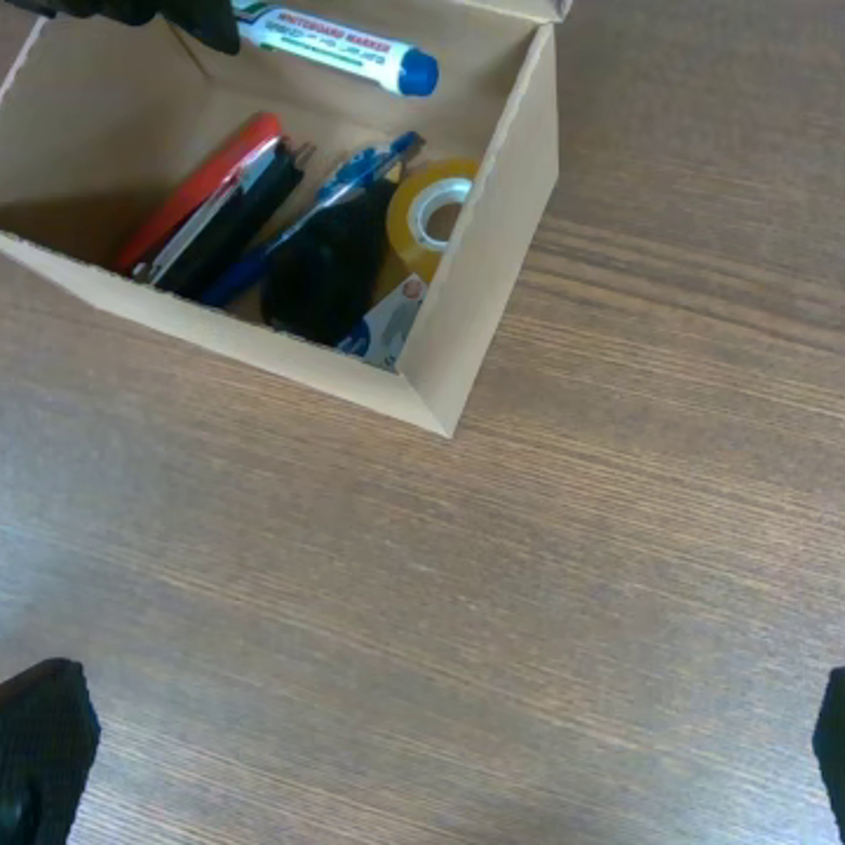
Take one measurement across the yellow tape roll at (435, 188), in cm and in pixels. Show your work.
Physical span ≈ 5.0 cm
Edges: (403, 260), (444, 160)
Span in the image = √((444 - 403)² + (260 - 160)²) = 108 px
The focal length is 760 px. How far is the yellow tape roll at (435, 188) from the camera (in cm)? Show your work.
Distance = focal length × physical span / span in the image = 760 × 5.0 / 108 = 35.2 cm
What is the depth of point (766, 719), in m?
0.293
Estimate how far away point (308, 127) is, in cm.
37.9
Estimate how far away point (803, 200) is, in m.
0.335
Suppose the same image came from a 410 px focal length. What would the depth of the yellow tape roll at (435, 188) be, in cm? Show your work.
Distance = focal length × physical span / span in the image = 410 × 5.0 / 108 = 19.0 cm
